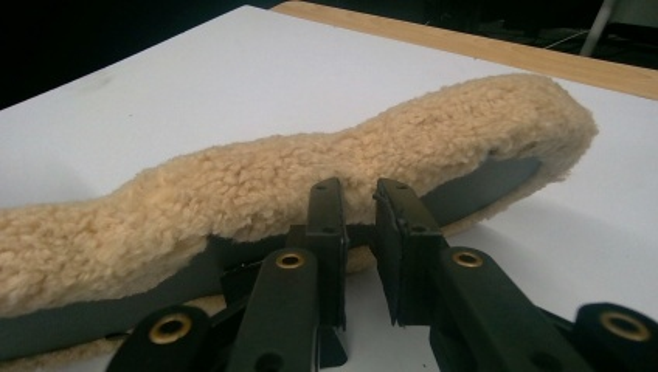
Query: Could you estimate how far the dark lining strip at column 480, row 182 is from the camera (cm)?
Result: Approximately 16.1 cm.
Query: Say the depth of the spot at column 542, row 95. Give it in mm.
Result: Approximately 129 mm.
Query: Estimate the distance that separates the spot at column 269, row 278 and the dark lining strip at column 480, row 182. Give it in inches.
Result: Approximately 5.1 in.
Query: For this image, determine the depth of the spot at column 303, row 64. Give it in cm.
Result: Approximately 39.6 cm.
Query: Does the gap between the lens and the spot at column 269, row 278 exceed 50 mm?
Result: Yes.
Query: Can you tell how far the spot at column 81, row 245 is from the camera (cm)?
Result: Approximately 8.8 cm.
